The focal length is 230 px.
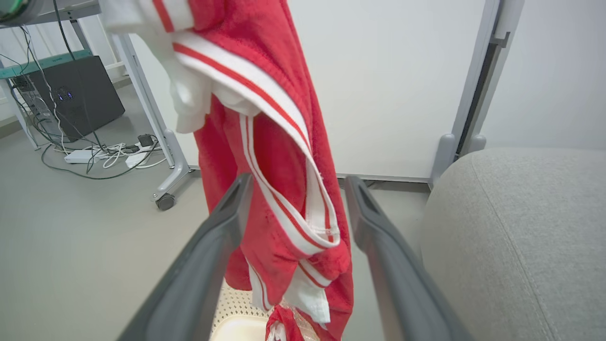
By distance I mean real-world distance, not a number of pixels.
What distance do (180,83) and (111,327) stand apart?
72.2 centimetres

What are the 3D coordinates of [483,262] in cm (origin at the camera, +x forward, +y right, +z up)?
(26.7, 21.8, -11.2)

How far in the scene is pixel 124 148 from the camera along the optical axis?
1.260m

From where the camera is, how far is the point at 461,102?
59.6 cm

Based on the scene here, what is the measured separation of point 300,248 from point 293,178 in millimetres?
45

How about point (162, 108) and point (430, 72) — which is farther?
point (162, 108)

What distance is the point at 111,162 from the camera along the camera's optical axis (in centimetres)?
120.5

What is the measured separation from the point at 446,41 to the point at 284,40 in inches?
23.65

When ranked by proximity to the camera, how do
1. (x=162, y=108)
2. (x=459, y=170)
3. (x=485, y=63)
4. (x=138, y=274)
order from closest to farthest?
1. (x=459, y=170)
2. (x=485, y=63)
3. (x=138, y=274)
4. (x=162, y=108)

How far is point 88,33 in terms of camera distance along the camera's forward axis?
182.1cm

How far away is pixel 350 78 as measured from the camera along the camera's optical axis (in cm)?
62.3

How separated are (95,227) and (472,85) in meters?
1.274

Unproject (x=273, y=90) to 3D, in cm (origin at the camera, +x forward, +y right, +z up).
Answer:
(10.0, -1.2, 3.4)

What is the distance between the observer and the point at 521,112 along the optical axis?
1.880 feet

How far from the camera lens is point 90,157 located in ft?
4.057

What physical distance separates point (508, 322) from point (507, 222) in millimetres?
115

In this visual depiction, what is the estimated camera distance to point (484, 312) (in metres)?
0.239

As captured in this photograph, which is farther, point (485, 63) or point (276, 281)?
point (485, 63)

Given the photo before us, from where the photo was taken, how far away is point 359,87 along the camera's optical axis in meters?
0.632

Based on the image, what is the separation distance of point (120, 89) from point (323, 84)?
286.6cm

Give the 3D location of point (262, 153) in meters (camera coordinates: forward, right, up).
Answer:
(0.133, -0.022, 0.009)

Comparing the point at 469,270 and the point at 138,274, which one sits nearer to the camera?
the point at 469,270

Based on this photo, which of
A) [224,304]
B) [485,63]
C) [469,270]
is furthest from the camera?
[485,63]
